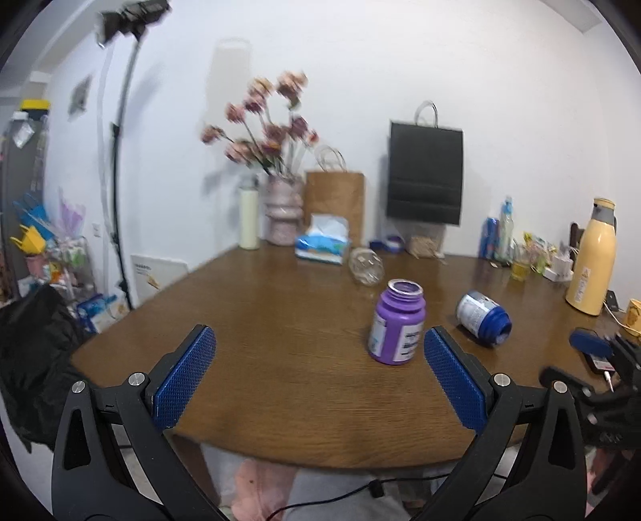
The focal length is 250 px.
In this image, is the spot at 136,280 over 90 in away from the camera?
[A] No
[B] Yes

A

Is the spot at 278,356 nearer the camera than the spot at 136,304 is?
[A] No
[B] Yes

B

Give me the range from the camera to the spot at 215,61.
[A] 59.9 in
[B] 30.1 in
[C] 119.2 in
[D] 15.1 in

B

nearer the camera? the spot at 478,344 or the spot at 166,301
[A] the spot at 166,301
[B] the spot at 478,344

B

Along the viewing direction, how far away is the spot at 406,83?
[A] 28.3 in
[B] 14.9 in

A

